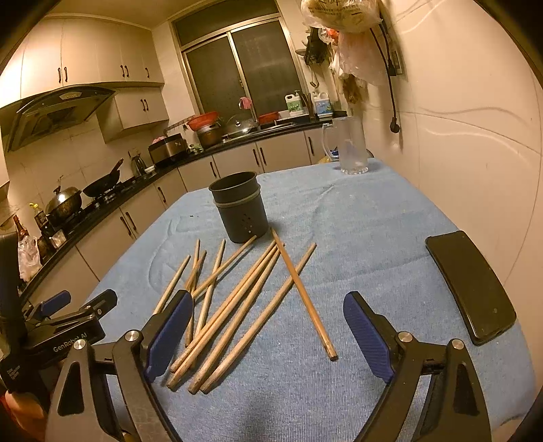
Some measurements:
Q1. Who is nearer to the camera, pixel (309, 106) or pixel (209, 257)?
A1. pixel (209, 257)

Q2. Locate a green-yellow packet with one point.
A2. green-yellow packet not visible

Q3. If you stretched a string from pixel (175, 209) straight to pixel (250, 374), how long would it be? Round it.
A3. 57 cm

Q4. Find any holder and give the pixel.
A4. (239, 212)

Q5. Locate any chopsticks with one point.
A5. (242, 311)

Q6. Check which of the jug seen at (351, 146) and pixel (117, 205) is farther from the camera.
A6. pixel (117, 205)

